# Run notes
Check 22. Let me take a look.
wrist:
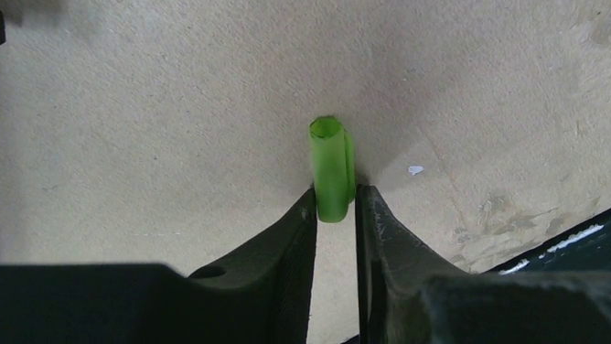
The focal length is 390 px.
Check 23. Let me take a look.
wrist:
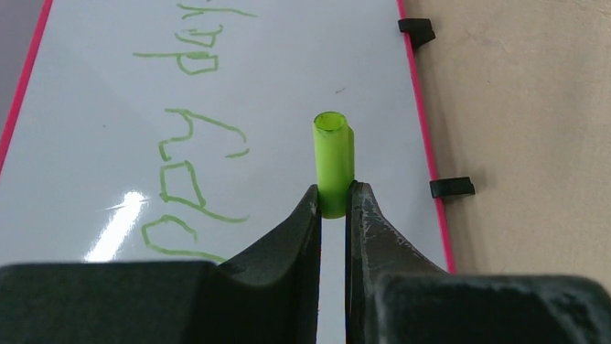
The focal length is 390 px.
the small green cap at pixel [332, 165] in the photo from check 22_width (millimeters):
14
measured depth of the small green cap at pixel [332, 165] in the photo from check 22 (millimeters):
129
